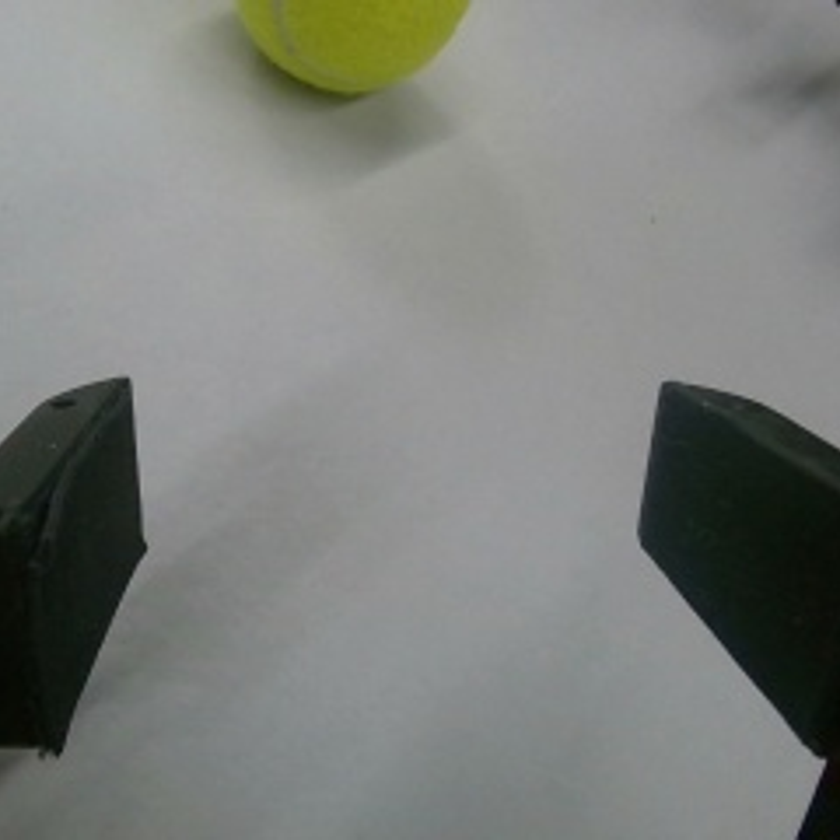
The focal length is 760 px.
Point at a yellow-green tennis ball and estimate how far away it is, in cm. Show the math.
Position in the image: (348, 43)
Edge pixels: (260, 47), (442, 47)
Size in the image = 442 - 260 = 182 px
Actual size ≈ 4.7 cm
Depth = focal length * actual size / size in the image = 760 * 4.7 / 182 = 19.6 cm
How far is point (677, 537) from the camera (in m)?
0.094
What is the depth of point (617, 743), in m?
0.153
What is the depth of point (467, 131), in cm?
23.4
